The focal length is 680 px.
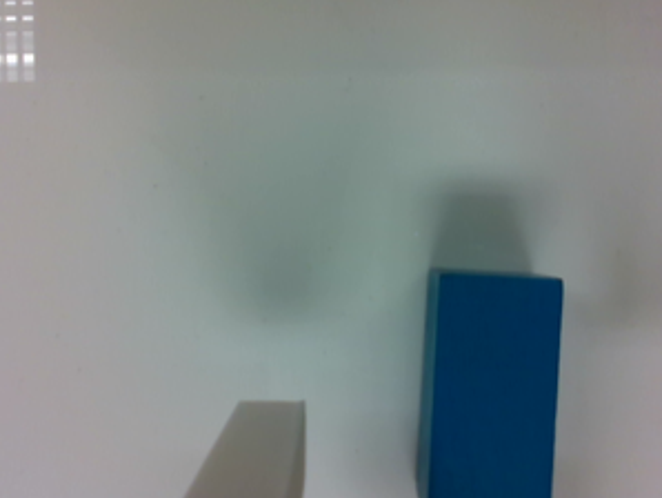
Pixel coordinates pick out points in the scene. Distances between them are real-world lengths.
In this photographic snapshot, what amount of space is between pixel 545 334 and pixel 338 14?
9.9 cm

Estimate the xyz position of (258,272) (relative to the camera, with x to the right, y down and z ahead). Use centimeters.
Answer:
(-2.0, 0.6, 18.8)

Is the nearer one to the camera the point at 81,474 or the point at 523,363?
the point at 523,363

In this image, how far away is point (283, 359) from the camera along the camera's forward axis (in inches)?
7.37

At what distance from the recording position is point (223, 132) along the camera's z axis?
0.185m

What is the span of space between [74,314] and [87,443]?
36 mm

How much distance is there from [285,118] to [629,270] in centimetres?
10.2

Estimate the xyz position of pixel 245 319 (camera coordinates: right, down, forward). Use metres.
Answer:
(-0.024, 0.019, 0.189)

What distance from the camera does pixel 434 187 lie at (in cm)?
18.5

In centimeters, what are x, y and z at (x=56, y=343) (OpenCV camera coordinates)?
(-7.5, 2.6, 18.9)

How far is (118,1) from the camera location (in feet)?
0.606

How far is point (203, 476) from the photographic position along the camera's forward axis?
162 millimetres

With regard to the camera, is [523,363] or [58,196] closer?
[523,363]

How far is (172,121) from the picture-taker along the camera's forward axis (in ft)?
0.608

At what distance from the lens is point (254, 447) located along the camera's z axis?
16.2 centimetres

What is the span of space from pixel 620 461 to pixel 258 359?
0.338 feet

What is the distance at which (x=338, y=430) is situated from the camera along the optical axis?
0.615 ft

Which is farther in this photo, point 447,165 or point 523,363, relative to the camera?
point 447,165

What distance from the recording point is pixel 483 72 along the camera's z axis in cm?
18.4

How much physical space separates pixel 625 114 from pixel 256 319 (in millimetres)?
114

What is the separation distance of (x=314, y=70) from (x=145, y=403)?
102 mm
